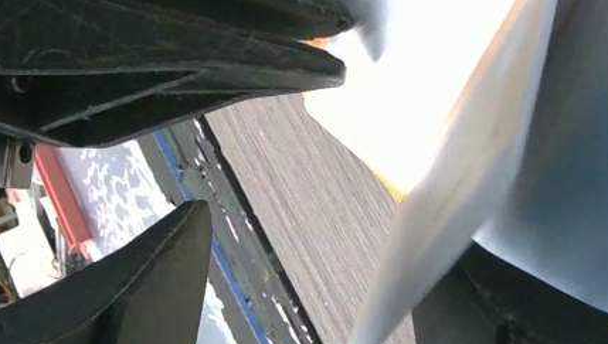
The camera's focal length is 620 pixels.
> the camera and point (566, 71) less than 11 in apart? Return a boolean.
true
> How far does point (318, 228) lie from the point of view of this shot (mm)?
Somewhere near 240 mm.
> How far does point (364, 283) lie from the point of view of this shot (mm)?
225 mm from the camera.
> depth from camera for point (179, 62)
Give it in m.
The depth is 0.133 m.
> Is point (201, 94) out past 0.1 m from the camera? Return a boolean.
true
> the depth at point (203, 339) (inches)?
Point (203, 339) sits about 17.8 in away.
